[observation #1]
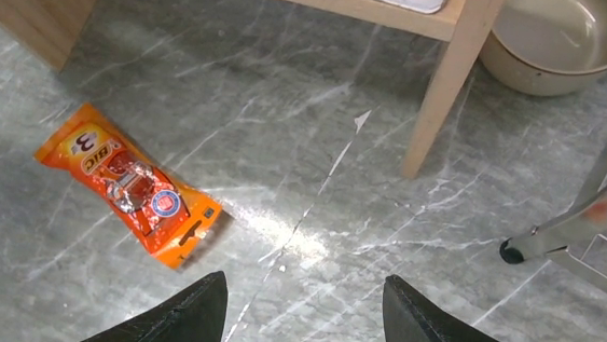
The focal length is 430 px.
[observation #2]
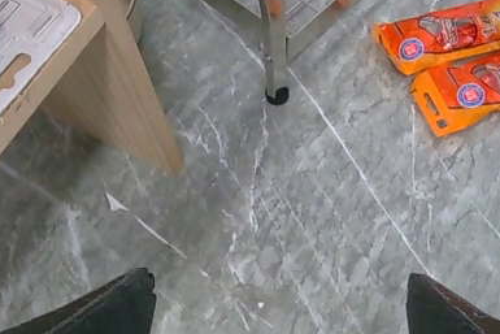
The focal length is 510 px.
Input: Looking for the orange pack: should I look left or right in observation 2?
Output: right
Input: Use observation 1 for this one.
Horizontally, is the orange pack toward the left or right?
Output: left
